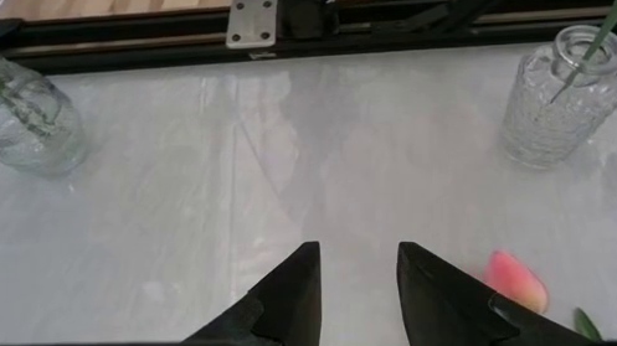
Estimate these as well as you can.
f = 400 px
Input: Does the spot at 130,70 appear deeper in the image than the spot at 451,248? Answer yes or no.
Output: Yes.
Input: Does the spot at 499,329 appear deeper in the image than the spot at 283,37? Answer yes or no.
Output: No.
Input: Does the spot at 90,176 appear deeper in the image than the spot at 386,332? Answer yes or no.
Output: Yes.
